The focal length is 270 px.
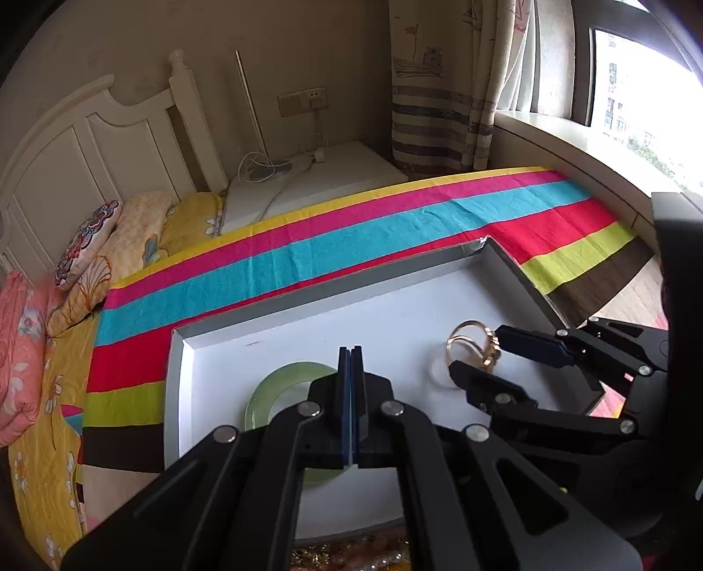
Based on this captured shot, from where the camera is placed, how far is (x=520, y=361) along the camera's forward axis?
0.169 m

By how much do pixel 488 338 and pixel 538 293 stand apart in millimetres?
63

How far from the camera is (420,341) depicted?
195 mm

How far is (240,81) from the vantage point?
2.176 ft

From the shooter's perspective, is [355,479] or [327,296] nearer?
[355,479]

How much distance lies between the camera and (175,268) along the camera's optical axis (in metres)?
0.306

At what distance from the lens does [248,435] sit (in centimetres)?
6.7

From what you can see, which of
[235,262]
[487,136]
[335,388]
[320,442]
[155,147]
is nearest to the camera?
[320,442]

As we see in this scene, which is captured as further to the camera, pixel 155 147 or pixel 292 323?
pixel 155 147

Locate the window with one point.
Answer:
(633,84)

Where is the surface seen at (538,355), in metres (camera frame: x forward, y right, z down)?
(0.133, 0.114, 0.040)

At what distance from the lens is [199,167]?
0.809 metres

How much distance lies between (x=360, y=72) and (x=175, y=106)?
26.24 inches

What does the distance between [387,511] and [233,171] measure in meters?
1.054

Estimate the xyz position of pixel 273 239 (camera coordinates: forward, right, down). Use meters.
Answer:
(0.310, -0.091, -0.059)

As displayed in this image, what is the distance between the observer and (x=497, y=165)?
551 millimetres

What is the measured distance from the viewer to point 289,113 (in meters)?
0.806

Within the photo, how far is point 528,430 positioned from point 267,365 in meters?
0.179
